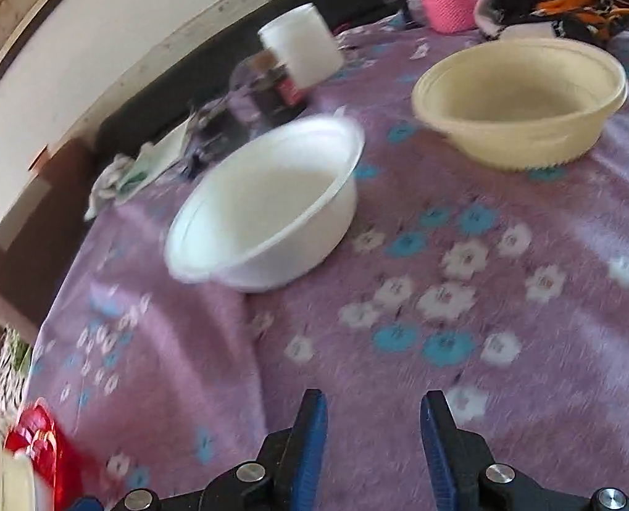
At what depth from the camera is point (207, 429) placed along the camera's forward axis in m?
0.20

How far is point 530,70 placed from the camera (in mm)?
239

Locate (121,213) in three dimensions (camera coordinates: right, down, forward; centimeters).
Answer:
(-33.7, -8.1, 59.8)

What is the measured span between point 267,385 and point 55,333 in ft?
1.38

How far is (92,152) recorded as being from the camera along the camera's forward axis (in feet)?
5.74

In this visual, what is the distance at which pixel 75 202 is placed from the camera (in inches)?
60.48

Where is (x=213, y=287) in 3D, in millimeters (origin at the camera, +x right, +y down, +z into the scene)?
(-77, 23, 282)

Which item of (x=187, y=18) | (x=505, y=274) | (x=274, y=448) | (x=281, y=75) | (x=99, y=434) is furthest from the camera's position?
(x=187, y=18)

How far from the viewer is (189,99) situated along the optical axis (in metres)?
1.49

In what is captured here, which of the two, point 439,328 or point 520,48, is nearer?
point 439,328

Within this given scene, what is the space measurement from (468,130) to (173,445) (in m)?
0.26

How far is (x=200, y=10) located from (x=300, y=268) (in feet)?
5.67

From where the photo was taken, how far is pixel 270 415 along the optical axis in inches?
7.45

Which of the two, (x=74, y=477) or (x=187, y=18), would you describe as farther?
(x=187, y=18)

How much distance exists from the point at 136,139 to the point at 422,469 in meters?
1.81

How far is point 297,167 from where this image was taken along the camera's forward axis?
29.1 centimetres

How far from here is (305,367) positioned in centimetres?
19.9

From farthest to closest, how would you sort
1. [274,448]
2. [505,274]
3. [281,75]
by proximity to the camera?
1. [281,75]
2. [505,274]
3. [274,448]

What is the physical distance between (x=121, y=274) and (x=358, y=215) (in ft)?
1.00

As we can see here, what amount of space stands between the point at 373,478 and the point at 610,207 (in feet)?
0.61

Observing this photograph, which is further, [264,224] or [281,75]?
[281,75]

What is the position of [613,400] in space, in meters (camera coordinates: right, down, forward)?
(0.115, 0.054, 0.105)

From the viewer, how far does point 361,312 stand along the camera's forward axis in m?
0.20
